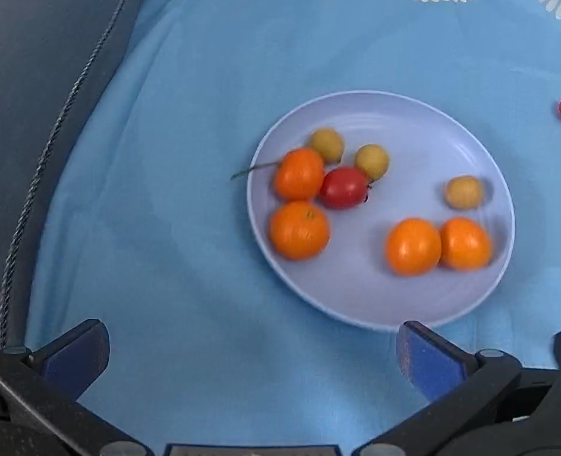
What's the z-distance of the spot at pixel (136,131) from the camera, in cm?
Approximately 33.2 centimeters.
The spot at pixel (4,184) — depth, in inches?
9.6 inches or so.
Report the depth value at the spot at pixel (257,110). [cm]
I'd estimate 35.7 centimeters.
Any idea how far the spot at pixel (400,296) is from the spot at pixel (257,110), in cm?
My estimate is 18.8 centimeters.
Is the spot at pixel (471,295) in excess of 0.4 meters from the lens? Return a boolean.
false
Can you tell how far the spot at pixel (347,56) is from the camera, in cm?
I'd estimate 39.5 centimeters.
